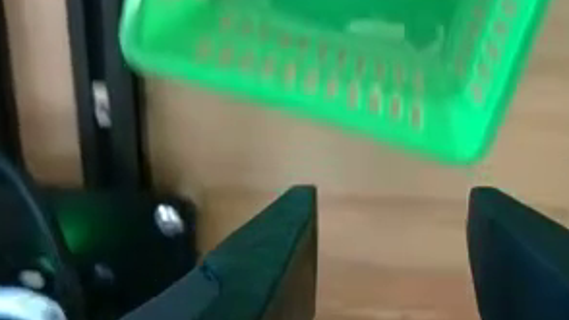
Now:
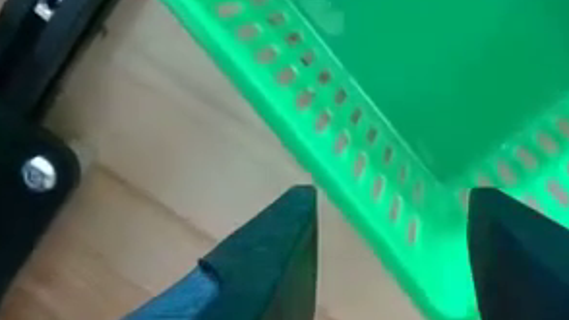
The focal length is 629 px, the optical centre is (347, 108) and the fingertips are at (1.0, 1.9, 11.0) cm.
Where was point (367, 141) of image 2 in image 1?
[357, 71]
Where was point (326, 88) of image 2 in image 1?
[306, 51]
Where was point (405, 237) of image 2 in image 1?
[410, 122]
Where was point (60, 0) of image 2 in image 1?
[108, 101]
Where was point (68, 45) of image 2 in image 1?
[132, 124]
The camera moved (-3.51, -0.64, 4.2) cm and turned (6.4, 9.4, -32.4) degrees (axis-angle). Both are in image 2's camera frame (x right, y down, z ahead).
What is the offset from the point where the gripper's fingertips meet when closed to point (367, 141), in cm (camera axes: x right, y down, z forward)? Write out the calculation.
Match in image 1: (357, 71)
Lens distortion: small
Corrected for the turn = (357, 71) rotated by (-6.4, -9.4, 32.4) degrees = (258, 120)
Disparity in x = 258 − 367 = -109 px
Pixels from centre = 258 − 347 = -89 px
Depth = (focal length × move right − pixels from centre × move ahead) / disparity = (629 × (-3.51) − (-89) × 4.2) / (-109) = (-2207.79 − (-373.8)) / (-109) = -1833.99 / (-109) = 16.8 cm
Right of the camera = (x − centre x) × depth / focal length = (367 − 347) × 16.8 / 629 = 0.5 cm
Down from the camera = (y − centre y) × depth / focal length = (141 − 108) × 16.8 / 629 = 0.9 cm
From the fingertips = (right, down, depth) − fingertips = (0.5, 0.9, 16.8) − (1.0, 1.9, 11.0) = (-0.5, -1.0, 5.8) cm
Is that point where the fingertips would close? no
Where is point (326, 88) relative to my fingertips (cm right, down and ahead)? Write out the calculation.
Match in image 1: (306, 51)
Lens distortion: small
Corrected for the turn = (306, 51) rotated by (-6.4, -9.4, 32.4) degrees = (225, 75)
Disparity in x = 225 − 326 = -101 px
Pixels from centre = 225 − 347 = -122 px
Depth = (focal length × move right − pixels from centre × move ahead) / disparity = (629 × (-3.51) − (-122) × 4.2) / (-101) = (-2207.79 − (-512.4)) / (-101) = -1695.39 / (-101) = 16.8 cm
Right of the camera = (x − centre x) × depth / focal length = (326 − 347) × 16.8 / 629 = -0.6 cm
Down from the camera = (y − centre y) × depth / focal length = (88 − 108) × 16.8 / 629 = -0.5 cm
From the fingertips = (right, down, depth) − fingertips = (-0.6, -0.5, 16.8) − (1.0, 1.9, 11.0) = (-1.6, -2.4, 5.8) cm
Is that point where the fingertips would close? no
